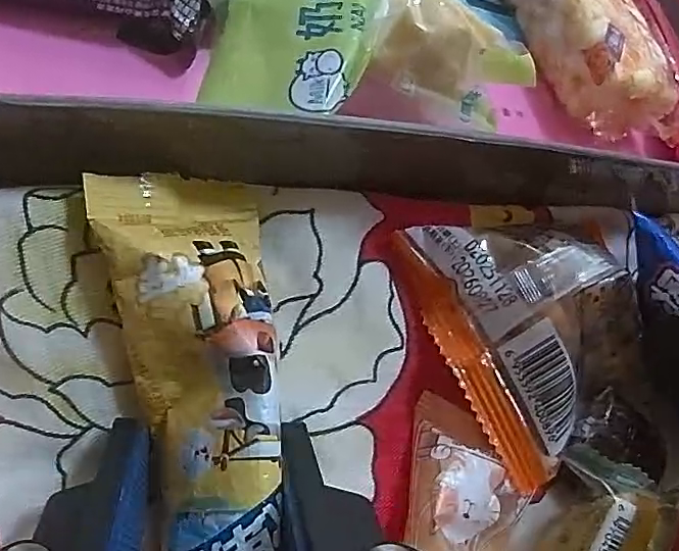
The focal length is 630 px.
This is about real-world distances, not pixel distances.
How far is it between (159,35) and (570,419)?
132mm

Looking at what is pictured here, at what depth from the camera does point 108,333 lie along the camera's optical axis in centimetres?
11.3

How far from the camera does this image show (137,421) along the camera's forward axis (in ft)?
0.357

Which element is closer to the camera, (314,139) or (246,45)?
(314,139)

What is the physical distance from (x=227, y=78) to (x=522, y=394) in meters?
0.101

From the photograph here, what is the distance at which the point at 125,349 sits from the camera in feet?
0.374

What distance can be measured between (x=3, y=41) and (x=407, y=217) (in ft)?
0.348

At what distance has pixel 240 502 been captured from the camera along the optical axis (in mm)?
97

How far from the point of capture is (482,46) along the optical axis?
158 mm

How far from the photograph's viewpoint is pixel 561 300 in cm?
13.8

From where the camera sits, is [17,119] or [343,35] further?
[343,35]

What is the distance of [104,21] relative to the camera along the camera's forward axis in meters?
0.135

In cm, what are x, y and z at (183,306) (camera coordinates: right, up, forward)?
(-2.7, -0.6, 10.8)

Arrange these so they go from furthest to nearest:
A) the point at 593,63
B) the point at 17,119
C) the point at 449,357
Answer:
the point at 593,63, the point at 449,357, the point at 17,119

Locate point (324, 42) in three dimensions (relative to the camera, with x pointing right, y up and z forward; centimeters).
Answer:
(-0.2, 5.5, 14.3)

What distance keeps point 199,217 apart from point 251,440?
4.5 centimetres

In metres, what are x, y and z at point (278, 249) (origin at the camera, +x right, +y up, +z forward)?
(-0.013, 0.006, 0.136)

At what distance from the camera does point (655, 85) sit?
0.188 meters

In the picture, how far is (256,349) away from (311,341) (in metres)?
0.033

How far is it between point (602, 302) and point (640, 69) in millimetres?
94

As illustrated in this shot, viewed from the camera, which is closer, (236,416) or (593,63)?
(236,416)

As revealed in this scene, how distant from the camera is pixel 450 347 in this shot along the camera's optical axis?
14.4 cm

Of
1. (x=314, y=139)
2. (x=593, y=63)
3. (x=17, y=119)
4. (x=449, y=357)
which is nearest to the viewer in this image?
(x=17, y=119)
